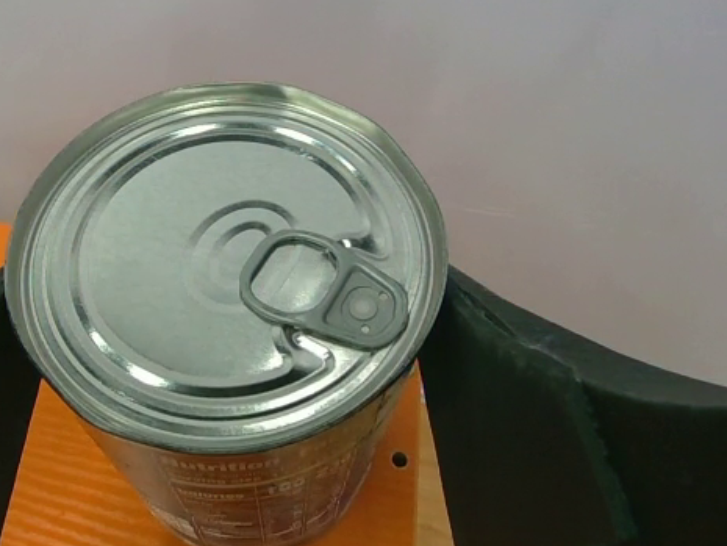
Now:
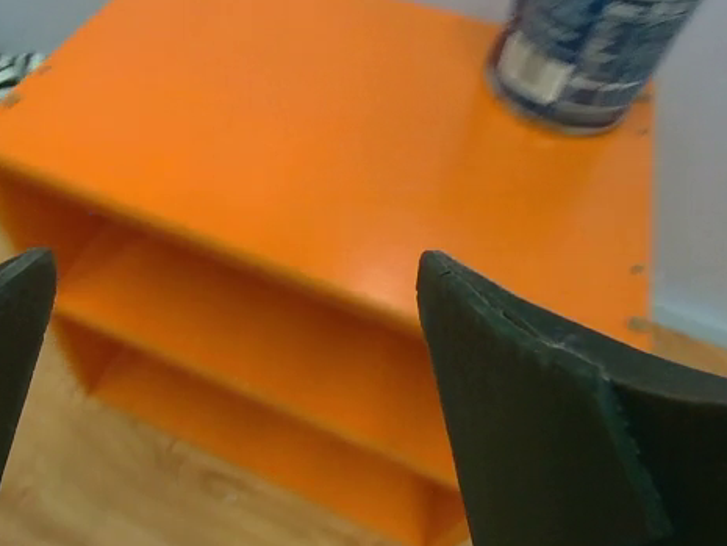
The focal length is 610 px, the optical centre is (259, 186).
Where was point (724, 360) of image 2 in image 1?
hidden
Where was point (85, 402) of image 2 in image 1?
out of view
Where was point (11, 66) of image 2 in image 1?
out of view
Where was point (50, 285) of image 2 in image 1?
on the gripper
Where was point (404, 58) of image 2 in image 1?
hidden
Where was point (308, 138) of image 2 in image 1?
out of view
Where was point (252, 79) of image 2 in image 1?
out of view
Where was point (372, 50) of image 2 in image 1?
out of view
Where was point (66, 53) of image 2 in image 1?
out of view
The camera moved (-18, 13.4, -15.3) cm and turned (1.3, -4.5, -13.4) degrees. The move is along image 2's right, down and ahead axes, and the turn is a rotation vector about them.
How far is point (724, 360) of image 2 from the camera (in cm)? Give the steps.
In image 1: hidden, so can't triangulate
Estimated depth: about 63.1 cm
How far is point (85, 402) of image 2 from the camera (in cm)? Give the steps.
In image 1: out of view, so can't triangulate
Estimated depth: about 58.0 cm
